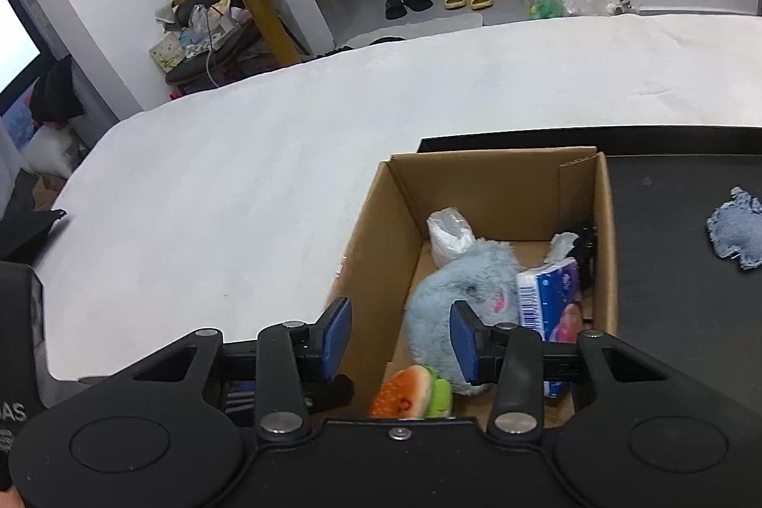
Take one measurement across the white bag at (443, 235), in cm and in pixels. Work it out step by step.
Real size ≈ 3.2 cm
Edges: (430, 243), (469, 223)
Size in the image = sqrt((469 - 430)^2 + (243 - 223)^2) = 44 px
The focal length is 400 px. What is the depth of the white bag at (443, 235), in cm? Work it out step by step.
Distance = focal length * real size / size in the image = 400 * 3.2 / 44 = 29.1 cm
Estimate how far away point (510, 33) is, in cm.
57.6
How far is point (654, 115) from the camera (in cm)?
37.2
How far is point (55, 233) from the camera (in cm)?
75.4
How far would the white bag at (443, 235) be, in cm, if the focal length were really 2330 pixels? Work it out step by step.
Distance = focal length * real size / size in the image = 2330 * 3.2 / 44 = 169.5 cm
